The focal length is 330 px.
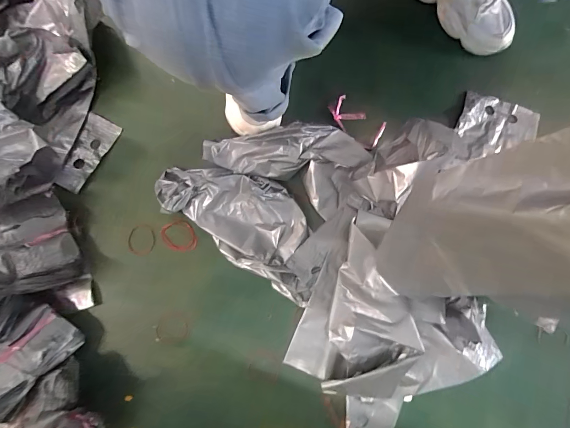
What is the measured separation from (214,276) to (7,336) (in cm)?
30.3

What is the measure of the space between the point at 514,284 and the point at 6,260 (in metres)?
0.66

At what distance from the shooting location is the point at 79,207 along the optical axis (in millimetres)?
590

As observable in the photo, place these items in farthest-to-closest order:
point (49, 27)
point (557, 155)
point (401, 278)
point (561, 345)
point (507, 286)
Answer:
point (49, 27), point (561, 345), point (401, 278), point (507, 286), point (557, 155)

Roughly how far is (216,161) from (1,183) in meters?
0.32

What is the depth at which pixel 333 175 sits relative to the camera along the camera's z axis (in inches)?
22.38

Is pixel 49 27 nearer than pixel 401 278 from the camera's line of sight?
No

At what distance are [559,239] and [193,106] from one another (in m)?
0.64

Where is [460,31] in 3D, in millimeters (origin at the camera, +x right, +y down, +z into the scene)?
(326, -340, 598)

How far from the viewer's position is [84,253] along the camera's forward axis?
567mm

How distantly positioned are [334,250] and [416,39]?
527mm

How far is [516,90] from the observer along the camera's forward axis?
24.28 inches

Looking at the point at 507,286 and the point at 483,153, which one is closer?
the point at 507,286

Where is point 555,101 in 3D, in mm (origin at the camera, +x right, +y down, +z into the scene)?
(505, -211, 592)

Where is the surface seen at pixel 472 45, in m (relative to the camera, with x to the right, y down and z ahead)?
(0.347, -0.310, 0.593)

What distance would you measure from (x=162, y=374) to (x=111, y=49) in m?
0.60

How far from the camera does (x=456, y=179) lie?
32.5 cm

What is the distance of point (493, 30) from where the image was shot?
0.57 metres

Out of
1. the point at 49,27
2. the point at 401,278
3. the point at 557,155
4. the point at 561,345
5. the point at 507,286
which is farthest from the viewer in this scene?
the point at 49,27

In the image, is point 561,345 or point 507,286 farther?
point 561,345

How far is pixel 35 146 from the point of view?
1.645 ft

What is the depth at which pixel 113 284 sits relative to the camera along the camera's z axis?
558mm

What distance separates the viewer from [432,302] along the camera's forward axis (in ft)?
1.62
